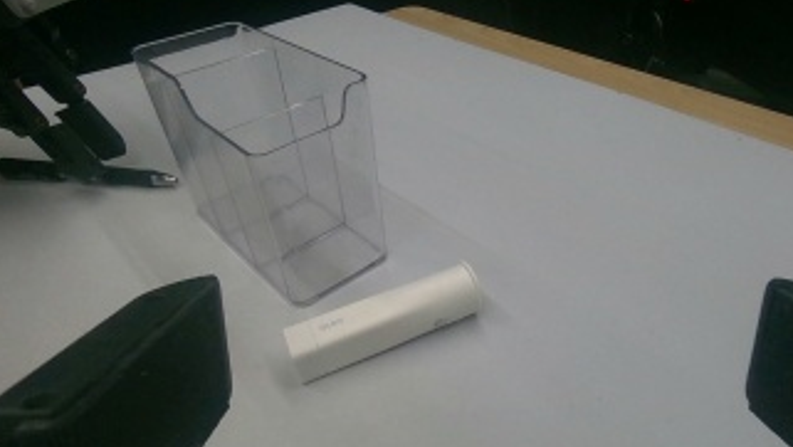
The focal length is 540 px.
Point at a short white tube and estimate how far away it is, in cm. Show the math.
Pixel: (384, 319)
Endpoints: (286, 360), (480, 282)
Apparent span = √((480 − 286)² + (360 − 282)²) = 209 px
Actual span ≈ 9.2 cm
Depth = focal length × actual span ÷ apparent span = 540 × 9.2 ÷ 209 = 23.8 cm
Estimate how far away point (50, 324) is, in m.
0.266
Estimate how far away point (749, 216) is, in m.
0.311
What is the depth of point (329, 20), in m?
0.639
